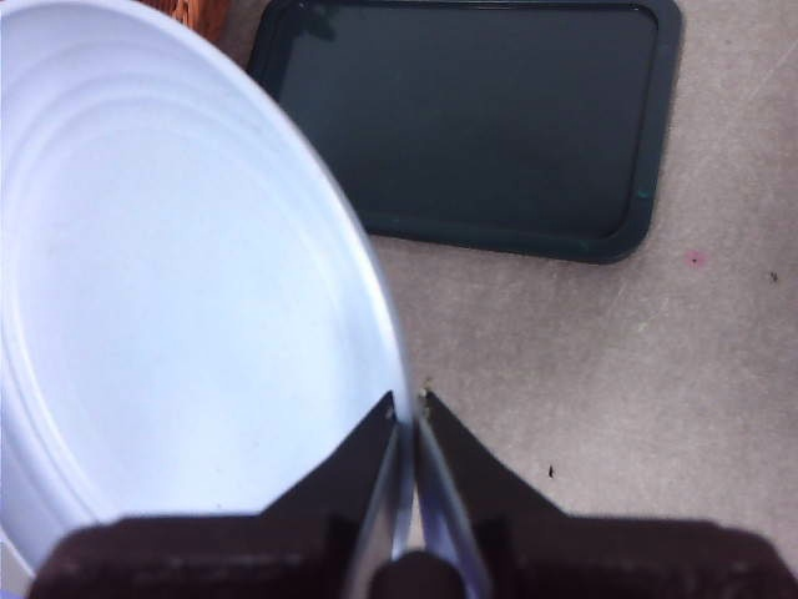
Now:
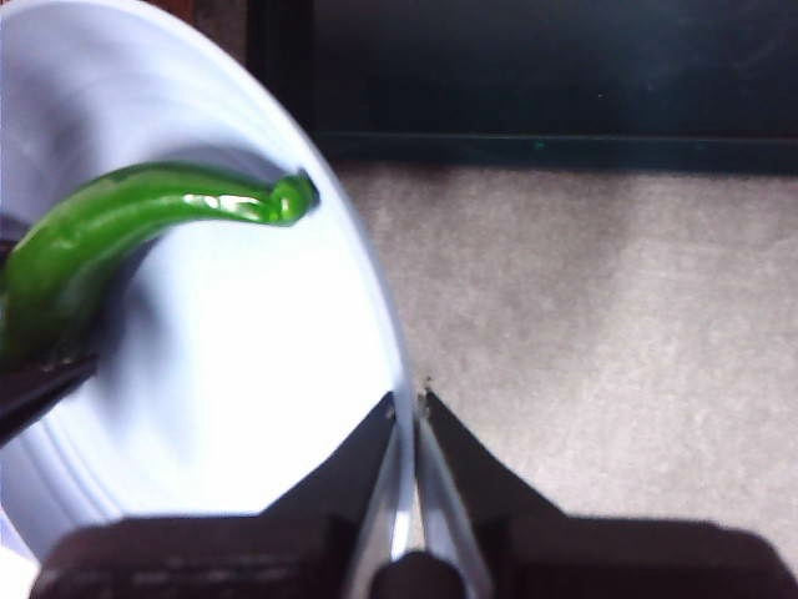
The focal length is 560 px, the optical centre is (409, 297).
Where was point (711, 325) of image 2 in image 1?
[477, 328]
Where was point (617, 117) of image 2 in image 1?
[438, 213]
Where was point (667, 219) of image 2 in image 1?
[459, 268]
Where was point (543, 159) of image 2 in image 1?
[397, 228]
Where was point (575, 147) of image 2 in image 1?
[415, 224]
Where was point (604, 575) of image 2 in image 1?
on the gripper
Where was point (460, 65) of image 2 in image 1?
[358, 175]
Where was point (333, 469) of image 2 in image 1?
on the gripper
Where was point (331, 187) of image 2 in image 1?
[290, 179]
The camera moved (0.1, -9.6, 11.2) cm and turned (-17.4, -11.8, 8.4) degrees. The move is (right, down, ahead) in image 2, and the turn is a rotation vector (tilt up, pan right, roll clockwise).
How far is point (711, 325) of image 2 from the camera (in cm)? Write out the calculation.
Same point in image 1: (477, 328)
Lens distortion: small
Without the rotation = (477, 328) rotated by (17.4, 11.8, -8.4) degrees = (595, 132)
Disparity in y = 132 − 325 = -193 px
Pixels from centre = 132 − 297 = -165 px
Depth = (focal length × move down − pixels from centre × move ahead) / disparity = (560 × (-9.6) − (-165) × 11.2) / (-193) = (-5376 − (-1848)) / (-193) = -3528 / (-193) = 18.3 cm
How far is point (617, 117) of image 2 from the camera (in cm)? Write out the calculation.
Same point in image 1: (438, 213)
Lens distortion: small
Without the rotation = (438, 213) rotated by (17.4, 11.8, -8.4) degrees = (538, 5)
Disparity in y = 5 − 117 = -112 px
Pixels from centre = 5 − 297 = -292 px
Depth = (focal length × move down − pixels from centre × move ahead) / disparity = (560 × (-9.6) − (-292) × 11.2) / (-112) = (-5376 − (-3270.4)) / (-112) = -2105.6 / (-112) = 18.8 cm
